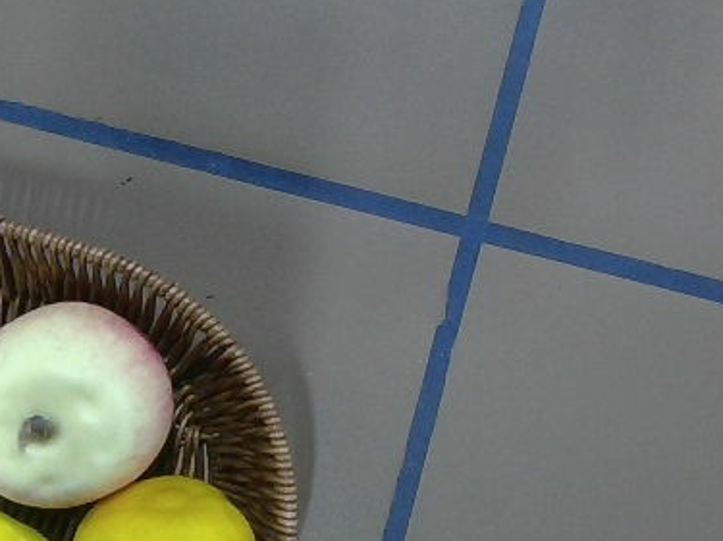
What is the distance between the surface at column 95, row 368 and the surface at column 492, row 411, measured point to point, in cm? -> Around 17.7 cm
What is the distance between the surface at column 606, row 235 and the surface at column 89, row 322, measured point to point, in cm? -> Around 22.7 cm
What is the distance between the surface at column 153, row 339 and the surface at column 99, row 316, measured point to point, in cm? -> Around 4.3 cm
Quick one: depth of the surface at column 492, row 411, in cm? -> Around 41.0 cm
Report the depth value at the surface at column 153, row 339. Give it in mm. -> Around 400 mm
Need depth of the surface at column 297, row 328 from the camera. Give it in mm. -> Around 411 mm
